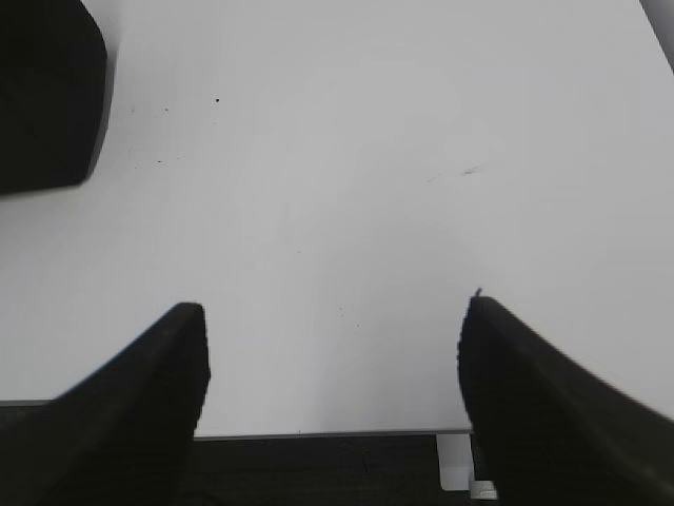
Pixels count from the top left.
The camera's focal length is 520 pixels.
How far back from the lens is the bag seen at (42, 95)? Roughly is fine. About 0.37 m.
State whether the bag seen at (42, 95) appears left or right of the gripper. Left.
